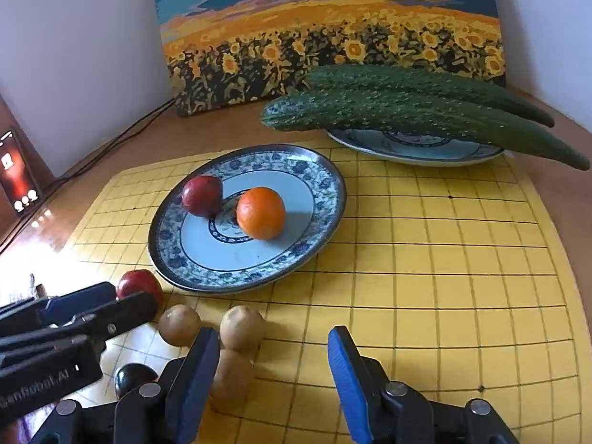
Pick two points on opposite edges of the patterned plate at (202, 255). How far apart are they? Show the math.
Actual span: about 14.5 cm
Edges: (155, 264), (339, 172)
Apparent span = sqrt((339 - 155)^2 + (264 - 172)^2) = 206 px
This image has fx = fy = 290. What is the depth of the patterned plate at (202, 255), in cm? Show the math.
Depth = focal length * actual span / apparent span = 290 * 14.5 / 206 = 20.4 cm
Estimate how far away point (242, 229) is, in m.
0.187
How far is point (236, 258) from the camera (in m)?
0.189
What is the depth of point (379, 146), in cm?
22.2
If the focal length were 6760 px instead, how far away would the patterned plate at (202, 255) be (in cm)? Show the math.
Depth = focal length * actual span / apparent span = 6760 * 14.5 / 206 = 475.8 cm
